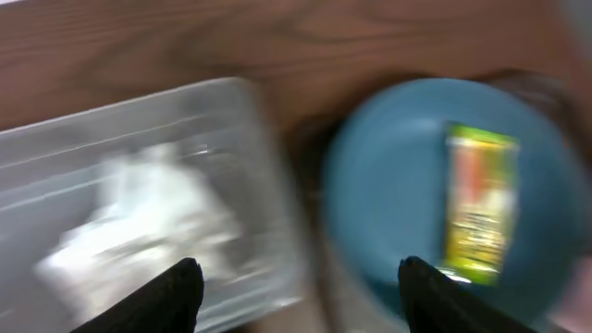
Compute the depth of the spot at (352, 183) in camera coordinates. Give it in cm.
26.7 cm.
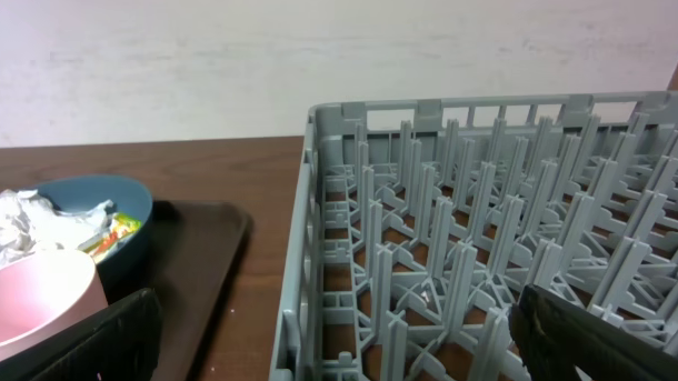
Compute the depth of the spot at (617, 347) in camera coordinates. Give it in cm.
6.6 cm.
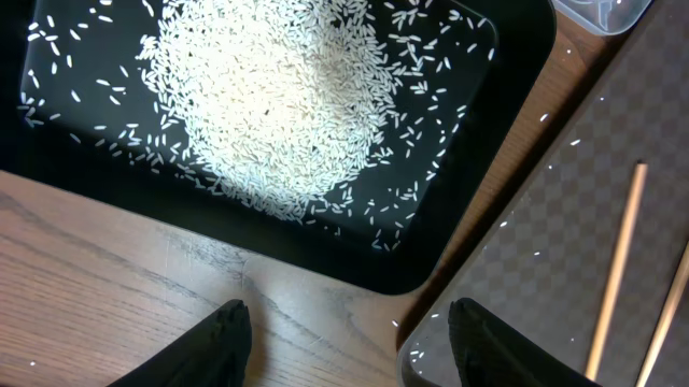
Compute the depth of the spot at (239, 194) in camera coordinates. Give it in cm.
22.8 cm.
